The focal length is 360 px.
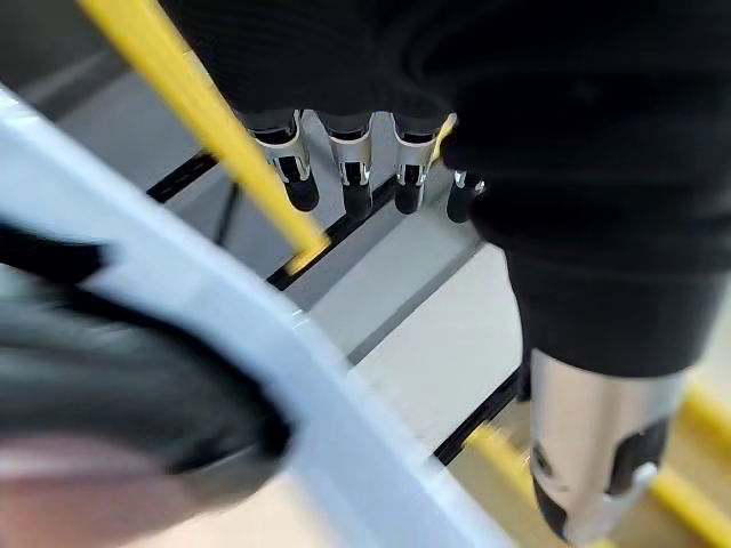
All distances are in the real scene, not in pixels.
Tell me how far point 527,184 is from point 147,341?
92mm

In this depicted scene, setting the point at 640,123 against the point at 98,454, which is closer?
the point at 640,123

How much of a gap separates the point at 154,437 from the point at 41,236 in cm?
6.3

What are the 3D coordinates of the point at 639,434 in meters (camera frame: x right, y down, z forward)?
(0.046, 0.024, 0.063)

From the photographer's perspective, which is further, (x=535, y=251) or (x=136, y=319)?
(x=136, y=319)

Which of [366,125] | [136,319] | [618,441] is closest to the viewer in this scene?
[618,441]

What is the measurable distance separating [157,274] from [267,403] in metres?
0.050

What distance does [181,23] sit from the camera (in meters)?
0.069

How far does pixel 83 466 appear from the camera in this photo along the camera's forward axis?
0.080 meters

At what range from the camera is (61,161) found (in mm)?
103

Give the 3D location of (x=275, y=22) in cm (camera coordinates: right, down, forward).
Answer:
(-1.7, -4.6, 6.1)

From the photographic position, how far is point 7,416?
69mm

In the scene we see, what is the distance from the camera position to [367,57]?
6.2 centimetres

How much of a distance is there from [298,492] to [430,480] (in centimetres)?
4.3

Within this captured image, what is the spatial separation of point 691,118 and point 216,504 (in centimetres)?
12.8

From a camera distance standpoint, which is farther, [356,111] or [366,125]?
[366,125]

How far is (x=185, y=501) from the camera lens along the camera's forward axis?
9.4cm

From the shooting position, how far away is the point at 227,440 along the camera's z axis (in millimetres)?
95

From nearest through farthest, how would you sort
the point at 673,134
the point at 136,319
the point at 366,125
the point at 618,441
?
the point at 673,134
the point at 618,441
the point at 136,319
the point at 366,125

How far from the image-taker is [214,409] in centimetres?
9.4

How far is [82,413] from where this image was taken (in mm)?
77

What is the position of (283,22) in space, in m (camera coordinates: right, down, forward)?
(-0.015, -0.046, 0.060)

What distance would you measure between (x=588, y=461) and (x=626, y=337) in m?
0.029
